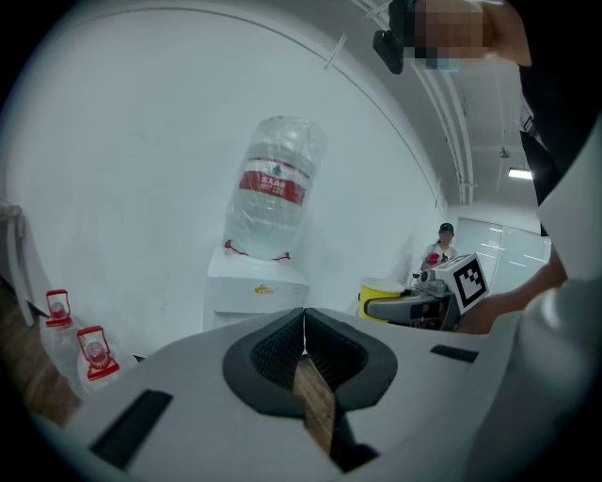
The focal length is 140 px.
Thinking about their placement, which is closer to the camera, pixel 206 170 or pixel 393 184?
pixel 206 170

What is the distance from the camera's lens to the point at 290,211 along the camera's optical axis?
15.13 inches

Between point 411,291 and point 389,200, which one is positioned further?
point 389,200

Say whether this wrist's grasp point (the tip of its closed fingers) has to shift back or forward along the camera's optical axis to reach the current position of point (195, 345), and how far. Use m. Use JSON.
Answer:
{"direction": "back", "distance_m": 0.056}

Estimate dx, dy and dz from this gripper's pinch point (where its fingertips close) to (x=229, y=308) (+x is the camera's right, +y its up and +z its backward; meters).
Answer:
(-0.185, -0.114, -0.199)

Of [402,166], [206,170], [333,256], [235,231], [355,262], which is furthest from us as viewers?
[402,166]

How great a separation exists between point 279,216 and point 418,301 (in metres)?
0.341

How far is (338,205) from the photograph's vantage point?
0.741 meters

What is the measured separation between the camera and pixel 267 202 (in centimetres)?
35.0

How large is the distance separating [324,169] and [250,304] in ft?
2.173

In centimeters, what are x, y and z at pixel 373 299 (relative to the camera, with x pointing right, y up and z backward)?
(10.2, -8.5, -18.0)

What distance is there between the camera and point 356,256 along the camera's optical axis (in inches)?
35.12

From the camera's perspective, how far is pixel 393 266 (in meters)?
1.197

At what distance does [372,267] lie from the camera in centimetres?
101.7

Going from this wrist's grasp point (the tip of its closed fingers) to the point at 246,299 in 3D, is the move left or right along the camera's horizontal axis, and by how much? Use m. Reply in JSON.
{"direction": "left", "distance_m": 0.145}

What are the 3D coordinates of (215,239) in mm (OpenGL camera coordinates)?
(-330, 3, -497)

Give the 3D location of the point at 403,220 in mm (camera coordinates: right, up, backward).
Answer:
(929, 180, -1142)

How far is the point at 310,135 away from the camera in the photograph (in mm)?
366

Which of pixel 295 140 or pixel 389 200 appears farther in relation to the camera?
pixel 389 200

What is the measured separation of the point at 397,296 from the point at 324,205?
22.92 inches

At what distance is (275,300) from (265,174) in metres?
0.335

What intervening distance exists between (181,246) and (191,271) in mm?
107

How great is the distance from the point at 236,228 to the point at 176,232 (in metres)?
0.288

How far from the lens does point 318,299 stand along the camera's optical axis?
804 millimetres

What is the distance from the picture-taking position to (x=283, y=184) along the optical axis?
0.352 meters

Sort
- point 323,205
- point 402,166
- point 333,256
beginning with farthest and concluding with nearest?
point 402,166 → point 333,256 → point 323,205

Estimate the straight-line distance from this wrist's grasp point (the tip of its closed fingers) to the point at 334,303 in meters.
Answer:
0.878
